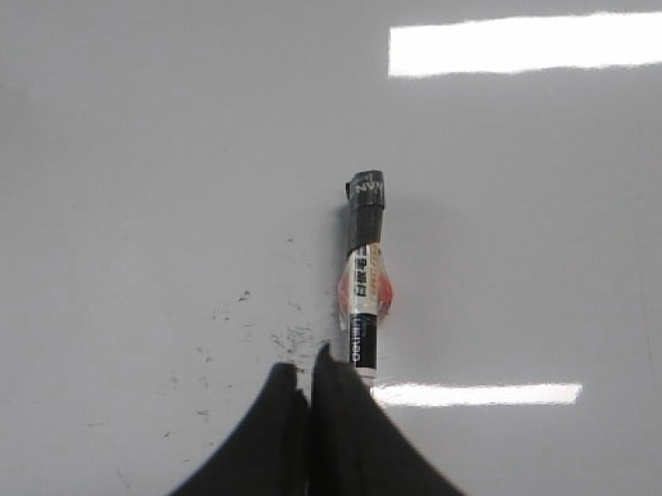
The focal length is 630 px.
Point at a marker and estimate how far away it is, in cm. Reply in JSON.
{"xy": [364, 289], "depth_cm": 33.0}
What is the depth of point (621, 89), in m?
0.379
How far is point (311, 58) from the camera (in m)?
0.392
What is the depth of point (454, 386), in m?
0.341
